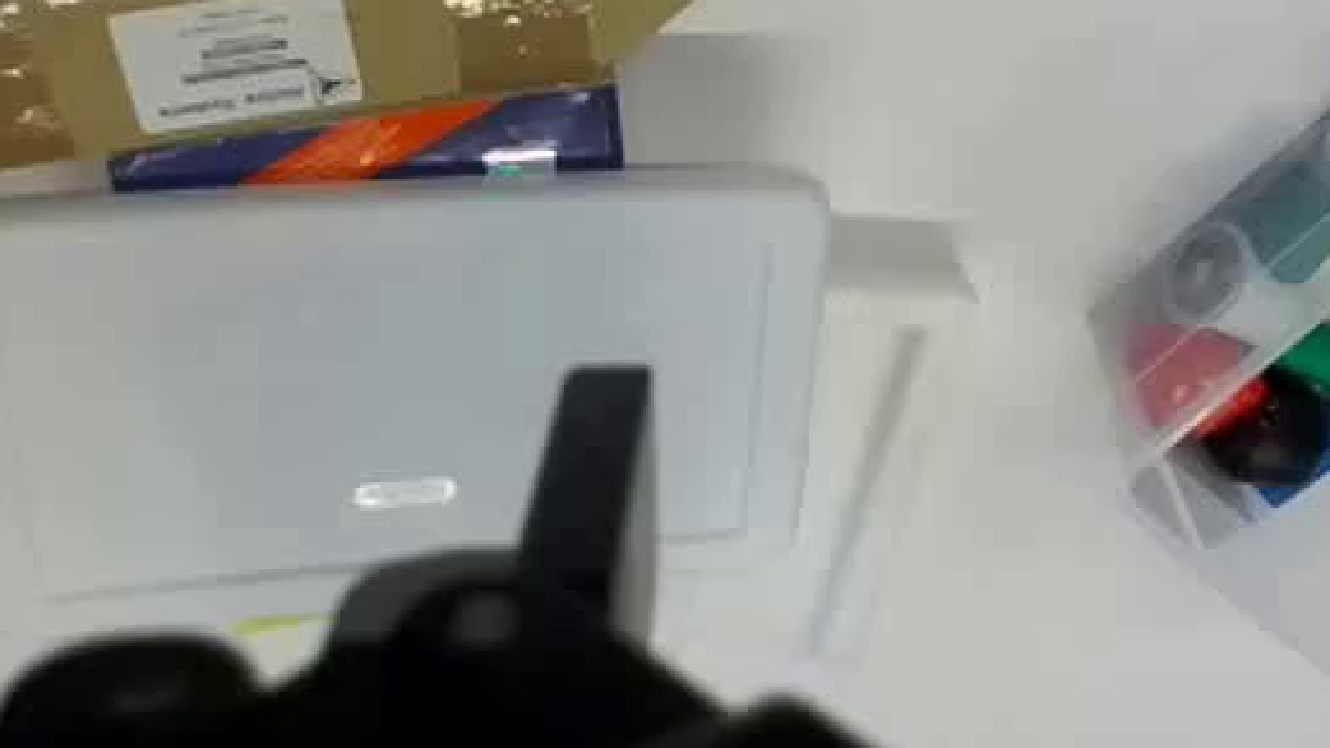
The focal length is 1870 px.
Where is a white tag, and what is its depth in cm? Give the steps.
Pixel: (238, 59)
Opposite edges: (127, 77), (354, 41)
Apparent size = √((354 - 127)² + (77 - 41)²) = 230 px
Real size ≈ 7.8 cm
Distance from the camera = focal length · real size / apparent size = 1870 · 7.8 / 230 = 63.4 cm
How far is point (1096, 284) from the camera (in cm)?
86.4
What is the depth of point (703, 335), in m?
0.76
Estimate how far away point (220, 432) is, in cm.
73.7
